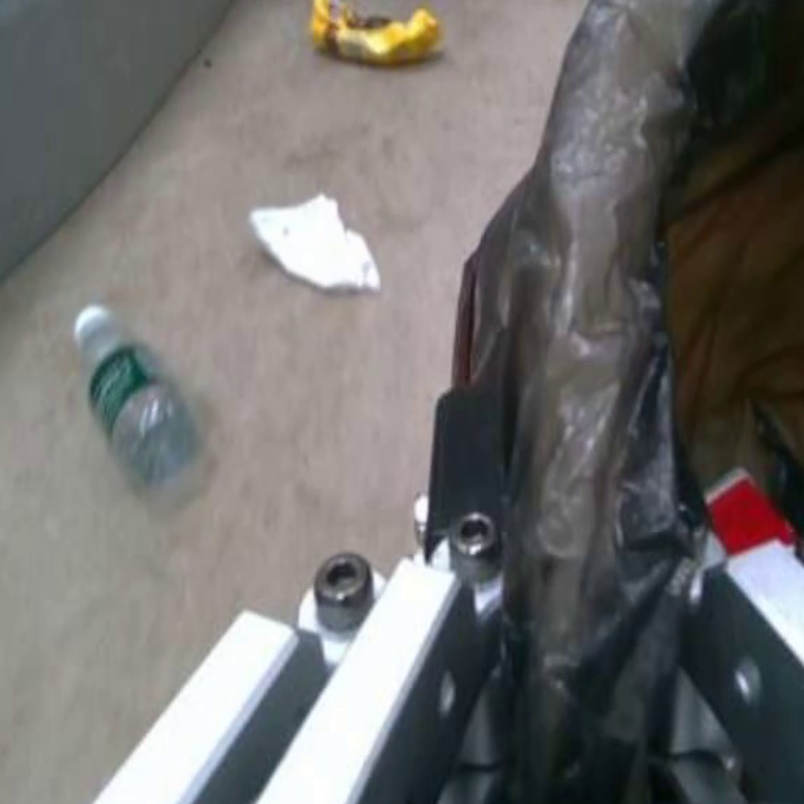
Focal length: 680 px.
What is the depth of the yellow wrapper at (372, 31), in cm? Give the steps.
Real span ≈ 17.8 cm
Opposite edges: (310, 20), (440, 44)
Apparent span = √((440 − 310)² + (44 − 20)²) = 132 px
Distance = focal length × real span ÷ apparent span = 680 × 17.8 ÷ 132 = 91.7 cm
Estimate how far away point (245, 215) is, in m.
0.711
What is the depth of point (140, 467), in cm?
45.6
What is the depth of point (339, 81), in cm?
88.5
